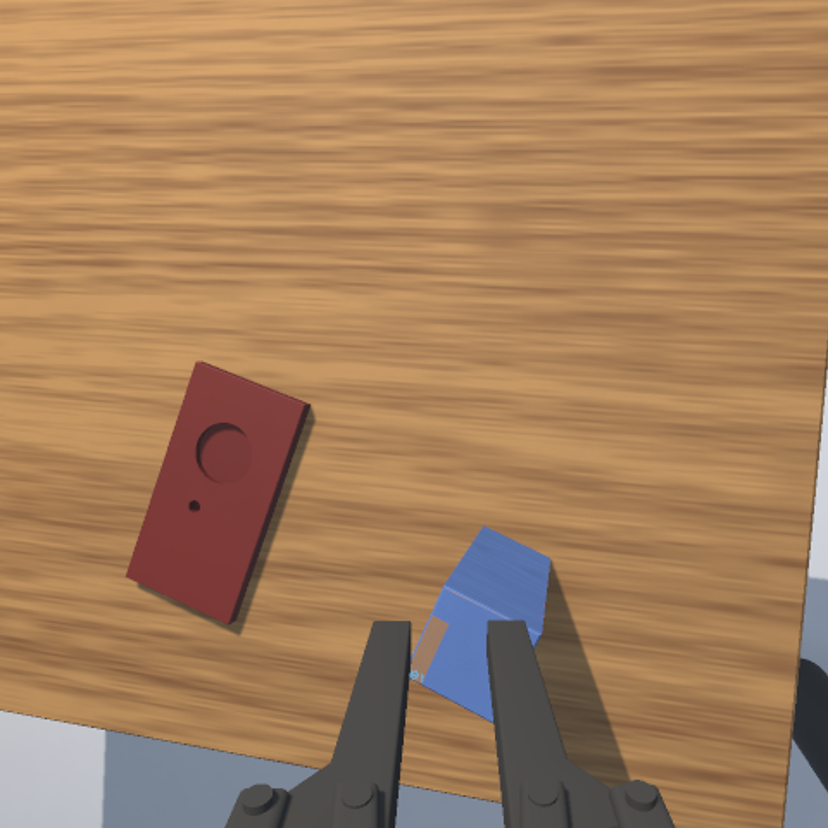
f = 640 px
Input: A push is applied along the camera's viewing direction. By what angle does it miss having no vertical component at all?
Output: Around 76°
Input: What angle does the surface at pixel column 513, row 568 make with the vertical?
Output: Around 0°
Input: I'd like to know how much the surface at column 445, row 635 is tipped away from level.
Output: Around 0°
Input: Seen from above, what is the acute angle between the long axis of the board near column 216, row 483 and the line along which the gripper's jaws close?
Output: Around 69°
